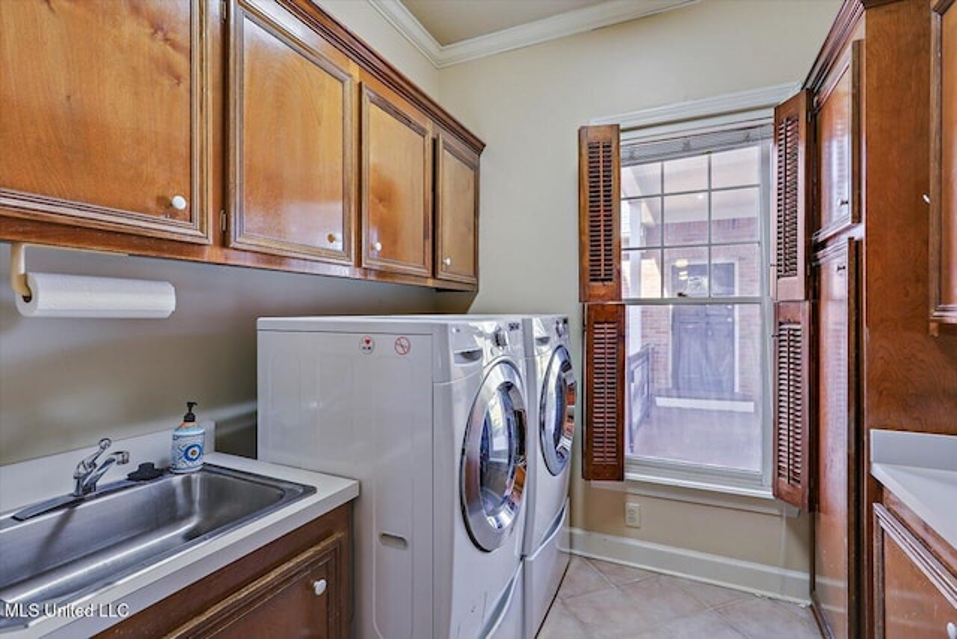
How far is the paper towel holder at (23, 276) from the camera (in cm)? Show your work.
Edge pixels: (10, 244), (126, 255)
True size ≈ 25.2 cm
Apparent size = √((126 - 10)² + (255 - 244)²) = 117 px
Focal length ≈ 470 px
Depth = focal length · true size / apparent size = 470 · 25.2 / 117 = 101.2 cm
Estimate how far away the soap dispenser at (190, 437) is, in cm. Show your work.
Edge pixels: (191, 400), (185, 473)
True size ≈ 22.5 cm
Apparent size = √((191 - 185)² + (473 - 400)²) = 73 px
Depth = focal length · true size / apparent size = 470 · 22.5 / 73 = 144.9 cm
